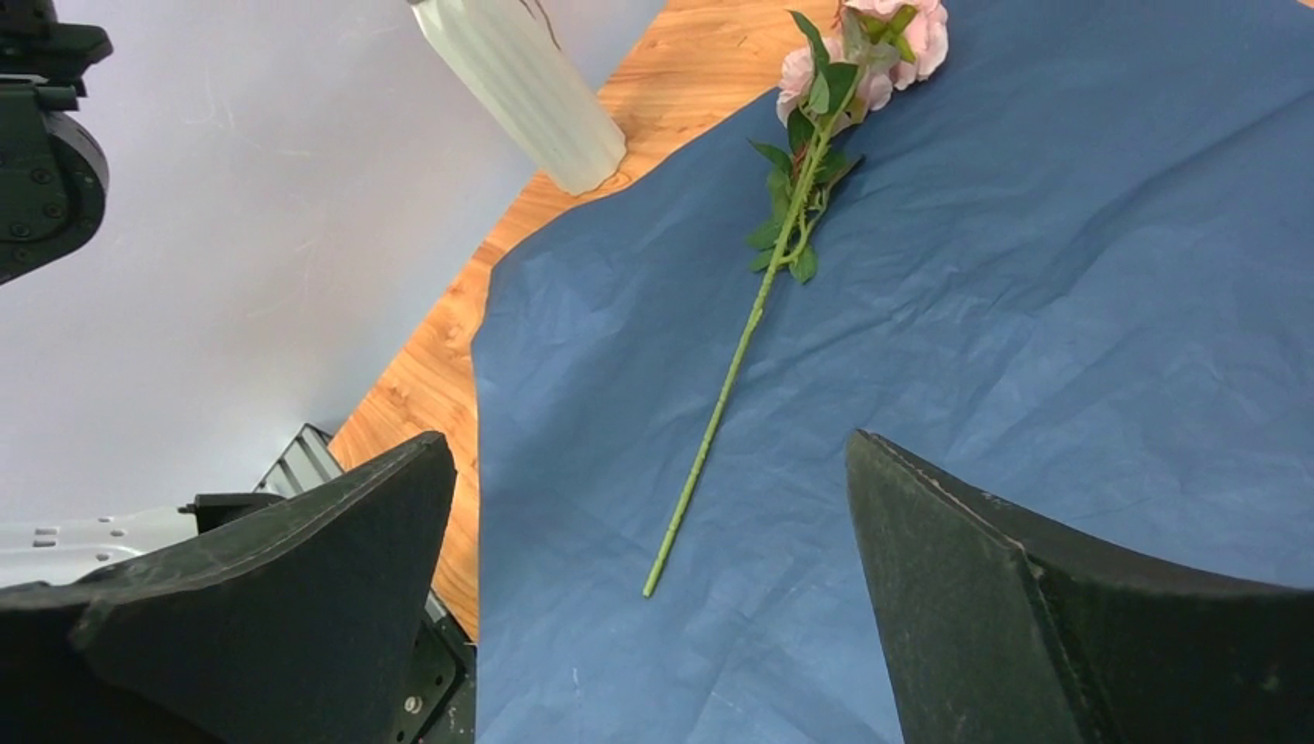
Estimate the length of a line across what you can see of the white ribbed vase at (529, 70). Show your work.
True size ≈ 7.8 cm
Endpoints: (486, 109), (555, 48)
Size in pixels = √((555 - 486)² + (109 - 48)²) = 92 px
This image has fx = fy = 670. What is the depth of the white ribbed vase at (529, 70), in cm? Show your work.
Distance from the camera = focal length · true size / size in pixels = 670 · 7.8 / 92 = 56.8 cm
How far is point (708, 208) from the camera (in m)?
0.532
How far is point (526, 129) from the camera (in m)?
0.586
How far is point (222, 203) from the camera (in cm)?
60.4
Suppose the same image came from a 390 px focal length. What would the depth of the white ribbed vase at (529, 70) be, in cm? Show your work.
Distance from the camera = focal length · true size / size in pixels = 390 · 7.8 / 92 = 33.1 cm
